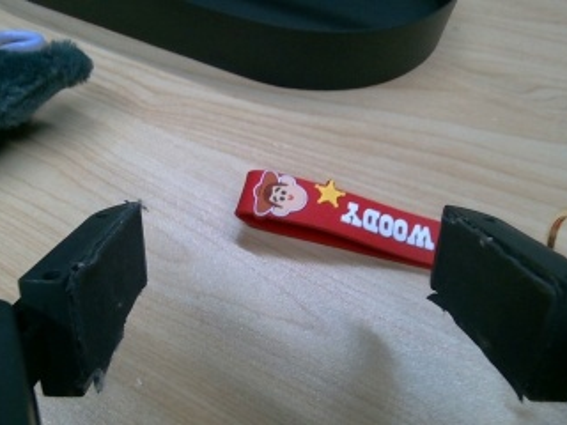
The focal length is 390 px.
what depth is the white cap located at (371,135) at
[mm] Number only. Not in this picture
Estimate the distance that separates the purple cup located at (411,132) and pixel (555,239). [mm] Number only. Not in this picture
